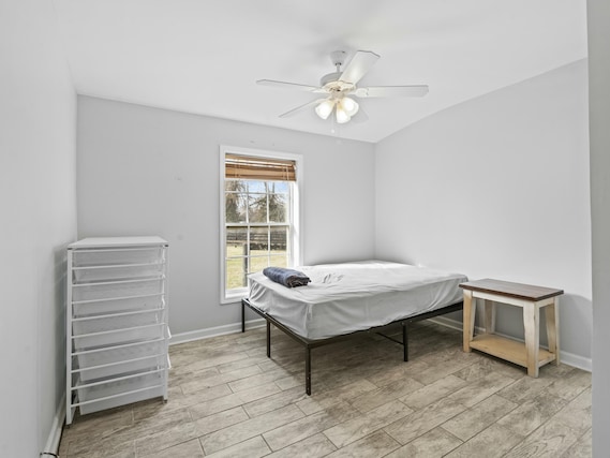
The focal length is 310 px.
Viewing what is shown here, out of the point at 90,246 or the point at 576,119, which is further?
the point at 576,119

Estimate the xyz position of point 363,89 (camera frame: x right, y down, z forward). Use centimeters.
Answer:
(45, -107, 243)

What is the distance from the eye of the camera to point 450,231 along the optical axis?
3.79 meters

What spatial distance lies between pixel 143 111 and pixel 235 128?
37.6 inches

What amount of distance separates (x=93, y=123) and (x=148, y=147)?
49 centimetres

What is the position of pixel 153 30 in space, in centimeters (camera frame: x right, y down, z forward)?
(-103, -135, 213)

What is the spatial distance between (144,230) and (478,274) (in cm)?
358

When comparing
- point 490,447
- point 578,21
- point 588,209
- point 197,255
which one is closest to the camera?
point 490,447

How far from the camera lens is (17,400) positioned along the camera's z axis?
117cm

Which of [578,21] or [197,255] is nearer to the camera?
[578,21]

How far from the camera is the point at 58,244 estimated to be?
202 cm

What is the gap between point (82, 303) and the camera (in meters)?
2.01

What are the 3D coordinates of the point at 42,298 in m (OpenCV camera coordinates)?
(-1.36, 0.36, 1.61)

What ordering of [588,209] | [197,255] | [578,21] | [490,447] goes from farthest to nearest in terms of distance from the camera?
[197,255], [588,209], [578,21], [490,447]

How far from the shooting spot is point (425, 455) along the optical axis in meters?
1.74

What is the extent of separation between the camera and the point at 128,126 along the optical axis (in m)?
3.05

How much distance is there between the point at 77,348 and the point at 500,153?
4028mm

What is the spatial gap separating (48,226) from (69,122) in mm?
1125

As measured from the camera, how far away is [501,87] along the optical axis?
3196 millimetres

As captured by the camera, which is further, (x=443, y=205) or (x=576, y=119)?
(x=443, y=205)

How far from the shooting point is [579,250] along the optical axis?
8.97ft

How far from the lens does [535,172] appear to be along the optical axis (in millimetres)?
3010

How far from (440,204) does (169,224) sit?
3140mm
